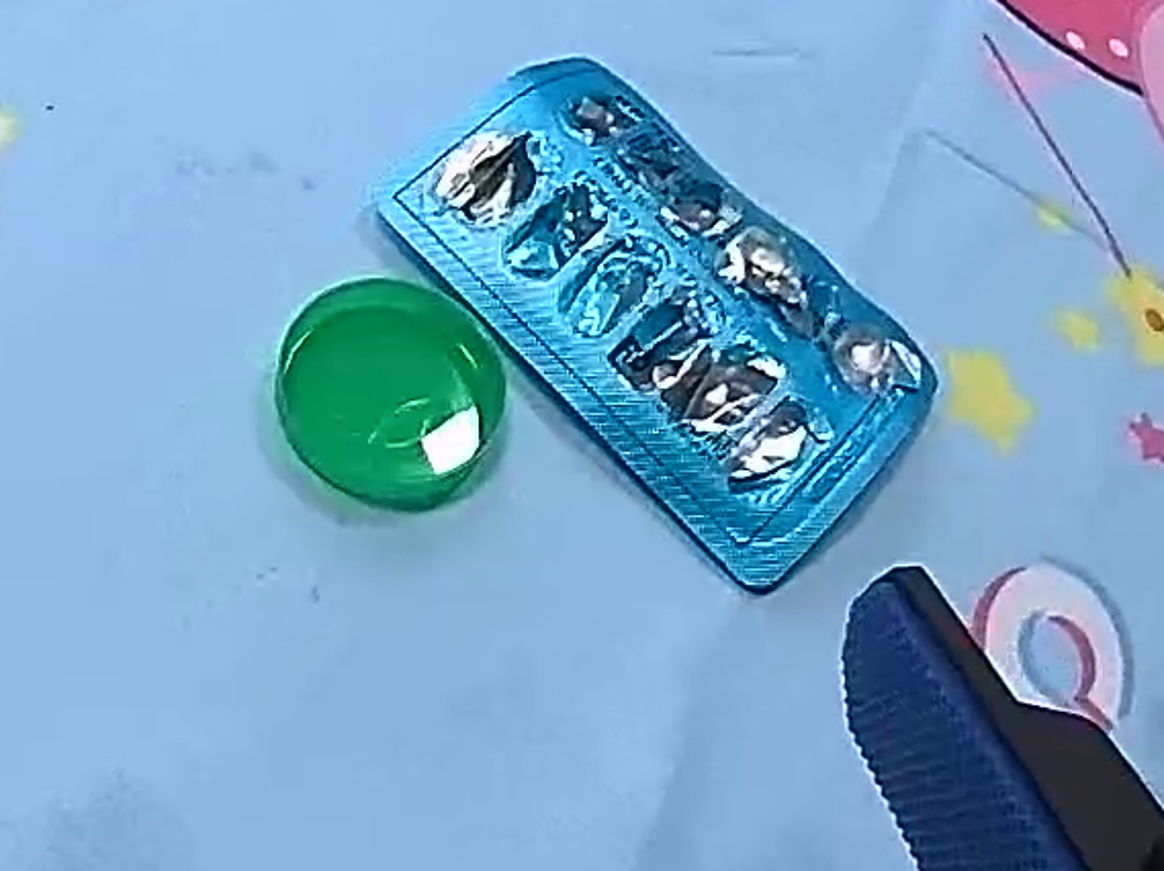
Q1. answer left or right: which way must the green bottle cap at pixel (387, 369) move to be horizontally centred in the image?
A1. right

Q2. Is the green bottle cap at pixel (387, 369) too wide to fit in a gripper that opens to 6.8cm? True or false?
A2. false

